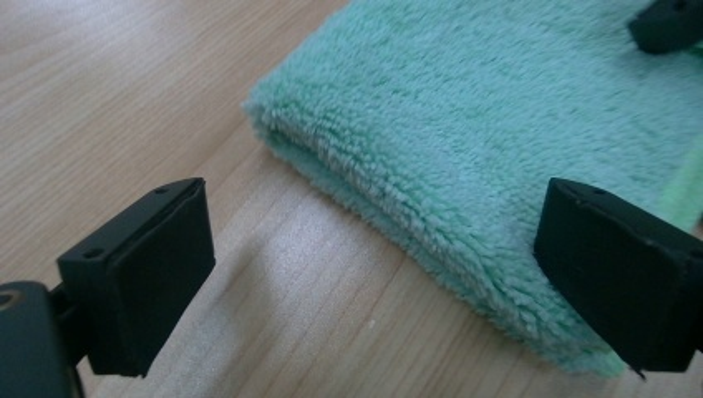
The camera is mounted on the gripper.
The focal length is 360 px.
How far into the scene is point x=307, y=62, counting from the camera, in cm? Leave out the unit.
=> 10.6
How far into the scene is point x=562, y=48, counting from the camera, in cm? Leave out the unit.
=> 11.3
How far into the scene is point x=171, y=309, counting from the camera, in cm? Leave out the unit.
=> 7.6
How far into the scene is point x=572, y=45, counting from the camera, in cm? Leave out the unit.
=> 11.3
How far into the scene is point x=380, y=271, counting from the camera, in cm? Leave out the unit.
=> 11.0
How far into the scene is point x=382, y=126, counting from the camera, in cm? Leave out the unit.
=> 9.8
